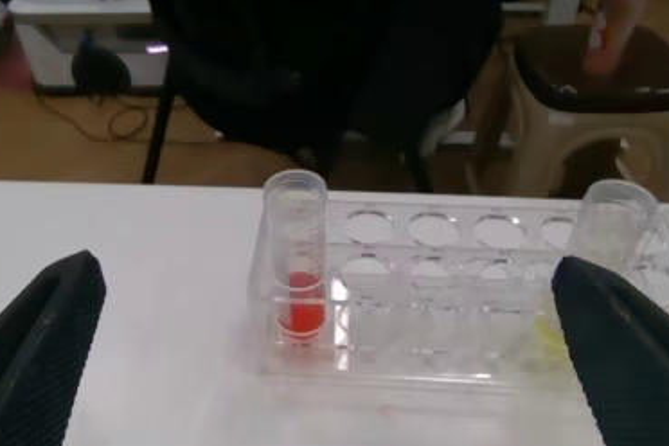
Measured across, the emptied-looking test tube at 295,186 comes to 27 mm.
